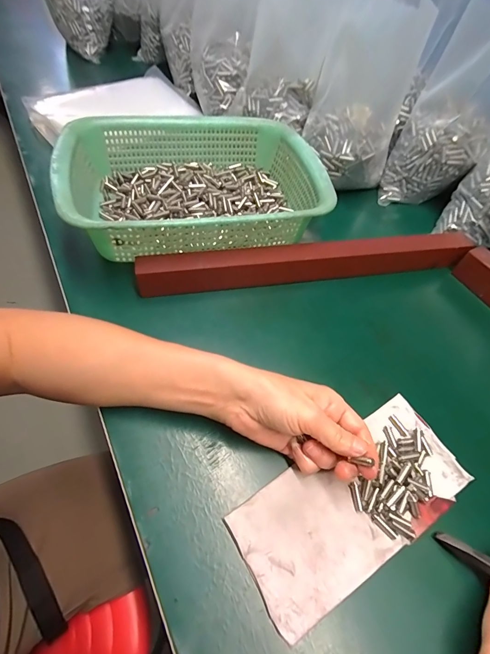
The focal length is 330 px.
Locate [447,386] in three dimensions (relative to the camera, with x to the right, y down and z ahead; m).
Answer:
(0.308, 0.091, 0.506)

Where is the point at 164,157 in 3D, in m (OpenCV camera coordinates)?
(-0.112, -0.236, 0.463)

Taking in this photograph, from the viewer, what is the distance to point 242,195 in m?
0.430

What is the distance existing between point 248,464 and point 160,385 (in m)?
0.098

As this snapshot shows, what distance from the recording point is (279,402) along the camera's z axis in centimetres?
23.7

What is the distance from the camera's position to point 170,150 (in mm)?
457

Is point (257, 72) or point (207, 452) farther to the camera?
point (257, 72)

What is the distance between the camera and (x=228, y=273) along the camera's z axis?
14.09 inches

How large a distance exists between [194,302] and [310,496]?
221mm

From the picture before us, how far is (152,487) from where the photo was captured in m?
0.259

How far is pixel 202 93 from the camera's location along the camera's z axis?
552 mm

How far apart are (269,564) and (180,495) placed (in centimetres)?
8.0

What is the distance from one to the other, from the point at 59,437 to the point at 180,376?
0.517 m

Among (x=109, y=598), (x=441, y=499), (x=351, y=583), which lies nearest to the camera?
(x=351, y=583)

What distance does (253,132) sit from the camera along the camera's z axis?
0.468 meters

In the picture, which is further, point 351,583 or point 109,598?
point 109,598

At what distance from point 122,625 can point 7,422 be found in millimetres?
373

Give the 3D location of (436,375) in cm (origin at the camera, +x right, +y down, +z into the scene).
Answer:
(29.3, 7.4, 50.9)

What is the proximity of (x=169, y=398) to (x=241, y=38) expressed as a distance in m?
0.565

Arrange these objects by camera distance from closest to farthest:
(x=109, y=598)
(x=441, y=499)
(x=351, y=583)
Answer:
(x=351, y=583) → (x=441, y=499) → (x=109, y=598)

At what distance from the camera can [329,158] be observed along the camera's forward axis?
1.467 ft

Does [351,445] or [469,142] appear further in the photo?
[469,142]

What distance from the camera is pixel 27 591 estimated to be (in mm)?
361
